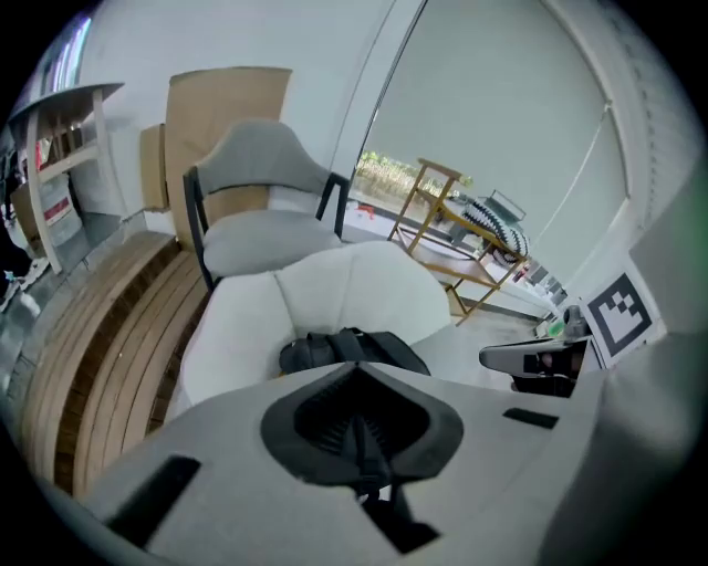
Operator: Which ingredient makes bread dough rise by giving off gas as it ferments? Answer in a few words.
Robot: Yeast
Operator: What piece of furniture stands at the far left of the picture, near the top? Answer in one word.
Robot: Table
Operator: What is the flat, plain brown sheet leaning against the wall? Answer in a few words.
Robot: A piece of cardboard
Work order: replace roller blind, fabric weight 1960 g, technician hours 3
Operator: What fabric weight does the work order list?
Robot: 1960 g
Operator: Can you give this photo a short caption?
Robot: Room corner with assorted furniture
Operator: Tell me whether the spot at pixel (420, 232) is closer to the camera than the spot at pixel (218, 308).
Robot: no
